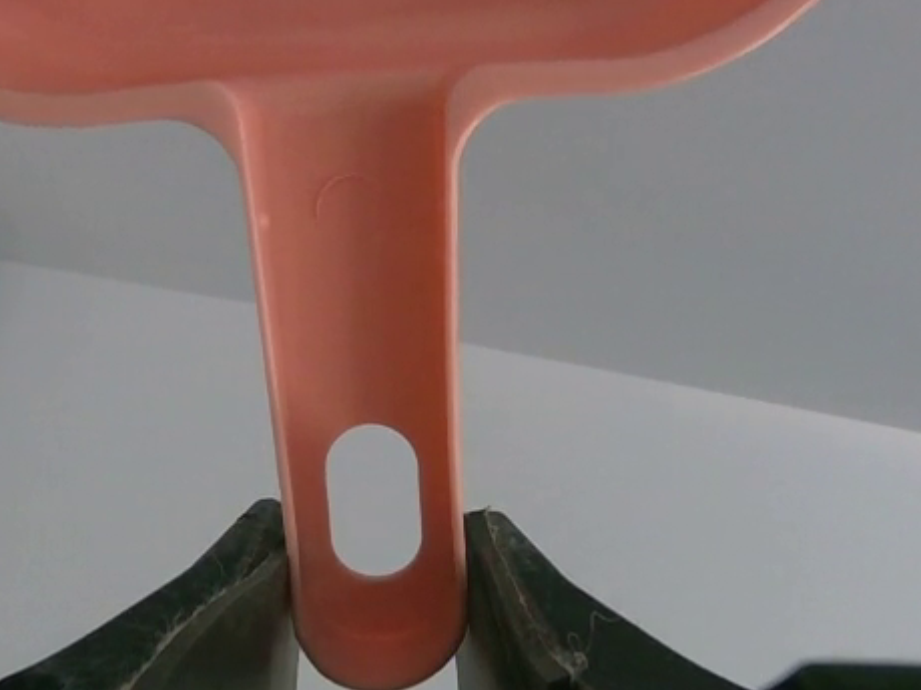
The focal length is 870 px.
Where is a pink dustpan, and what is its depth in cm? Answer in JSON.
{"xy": [332, 33], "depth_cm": 12.4}
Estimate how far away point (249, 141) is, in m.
0.115
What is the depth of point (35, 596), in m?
0.557
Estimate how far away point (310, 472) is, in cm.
12.2
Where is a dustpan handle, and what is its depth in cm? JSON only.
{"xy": [348, 151], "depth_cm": 11.5}
